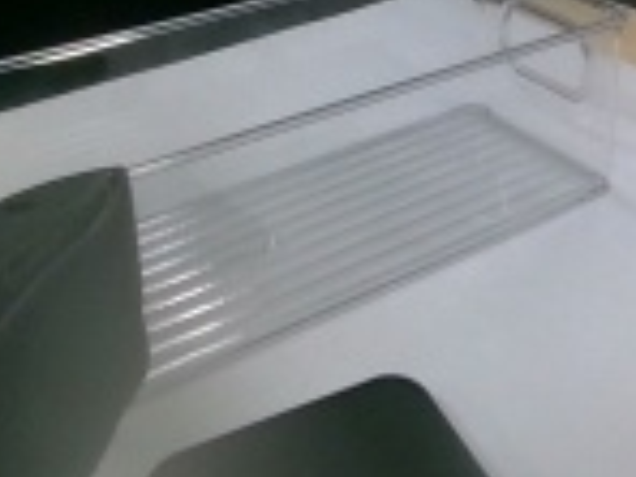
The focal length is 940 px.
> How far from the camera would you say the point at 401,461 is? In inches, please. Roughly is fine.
I'd say 9 in.
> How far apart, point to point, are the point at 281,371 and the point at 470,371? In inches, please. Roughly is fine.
About 2 in, straight-line.
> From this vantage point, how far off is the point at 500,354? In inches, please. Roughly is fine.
I'd estimate 11 in.
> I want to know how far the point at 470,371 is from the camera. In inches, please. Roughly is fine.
That's 11 in.
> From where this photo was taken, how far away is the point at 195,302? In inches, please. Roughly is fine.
Roughly 11 in.
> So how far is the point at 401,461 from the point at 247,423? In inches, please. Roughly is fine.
About 2 in.
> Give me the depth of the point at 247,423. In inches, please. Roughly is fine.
Around 11 in.
